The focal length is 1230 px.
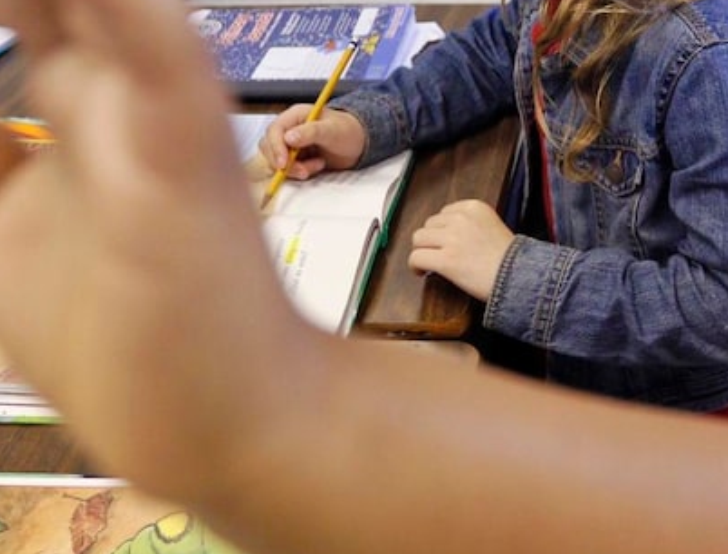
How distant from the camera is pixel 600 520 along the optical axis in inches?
11.3

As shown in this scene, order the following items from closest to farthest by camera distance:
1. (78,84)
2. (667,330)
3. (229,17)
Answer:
(78,84)
(667,330)
(229,17)

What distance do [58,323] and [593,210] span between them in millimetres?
991

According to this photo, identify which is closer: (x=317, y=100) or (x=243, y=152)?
(x=243, y=152)

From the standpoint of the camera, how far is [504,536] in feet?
0.93

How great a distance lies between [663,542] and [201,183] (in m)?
0.13

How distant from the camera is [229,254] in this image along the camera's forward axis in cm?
27

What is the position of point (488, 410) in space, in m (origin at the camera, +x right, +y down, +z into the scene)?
(0.03, 0.03, 0.29)

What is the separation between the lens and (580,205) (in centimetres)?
124

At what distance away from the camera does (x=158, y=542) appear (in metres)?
0.83

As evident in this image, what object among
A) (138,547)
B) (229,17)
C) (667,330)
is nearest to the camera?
(138,547)

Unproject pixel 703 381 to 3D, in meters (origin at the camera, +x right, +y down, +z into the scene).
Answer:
(0.34, 0.10, 1.21)

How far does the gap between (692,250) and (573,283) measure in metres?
0.11

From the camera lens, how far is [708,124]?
105 cm

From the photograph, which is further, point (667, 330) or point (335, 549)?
point (667, 330)

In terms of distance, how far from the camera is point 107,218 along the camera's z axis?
0.26 m

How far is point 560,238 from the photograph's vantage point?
1304mm

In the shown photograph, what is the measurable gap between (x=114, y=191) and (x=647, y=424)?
14 cm

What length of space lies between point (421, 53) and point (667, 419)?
1.13m

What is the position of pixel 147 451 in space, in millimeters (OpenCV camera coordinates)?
(-46, 38, 275)

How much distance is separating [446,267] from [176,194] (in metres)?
0.80

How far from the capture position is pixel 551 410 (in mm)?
298

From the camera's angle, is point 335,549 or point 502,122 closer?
point 335,549
